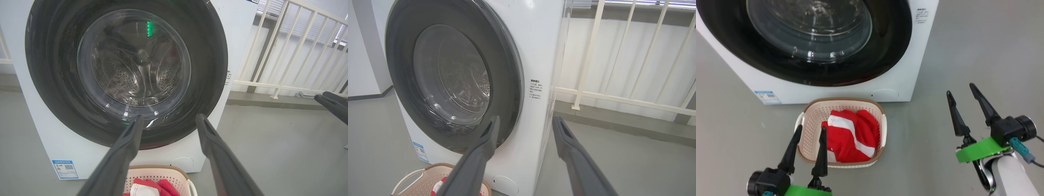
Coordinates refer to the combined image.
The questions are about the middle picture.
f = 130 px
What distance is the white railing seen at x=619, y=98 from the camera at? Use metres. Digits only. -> 1.035
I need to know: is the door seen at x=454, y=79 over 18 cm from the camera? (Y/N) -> Y
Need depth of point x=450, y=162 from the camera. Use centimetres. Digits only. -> 54.8
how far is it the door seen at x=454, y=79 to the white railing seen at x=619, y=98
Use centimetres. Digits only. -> 115.9
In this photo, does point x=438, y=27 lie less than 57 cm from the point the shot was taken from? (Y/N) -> Y
